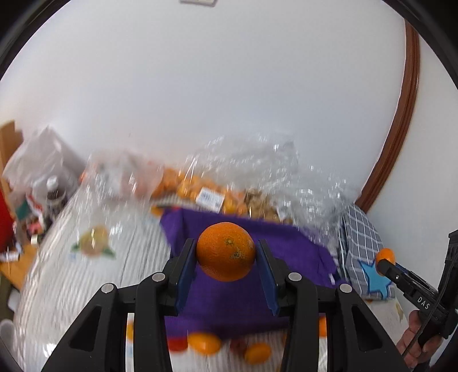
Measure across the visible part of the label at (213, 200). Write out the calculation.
Real span ≈ 5.9 cm
Edge pixels: (198, 194), (222, 205)
Span in pixels = √((222 − 198)² + (205 − 194)²) = 26 px
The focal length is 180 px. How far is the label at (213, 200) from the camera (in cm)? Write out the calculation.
Distance from the camera = focal length × real span ÷ span in pixels = 180 × 5.9 ÷ 26 = 40.8 cm
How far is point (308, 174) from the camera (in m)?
0.381
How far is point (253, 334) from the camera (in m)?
0.197
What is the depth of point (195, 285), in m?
0.239
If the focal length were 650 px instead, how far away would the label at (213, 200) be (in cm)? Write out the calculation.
Distance from the camera = focal length × real span ÷ span in pixels = 650 × 5.9 ÷ 26 = 147.5 cm
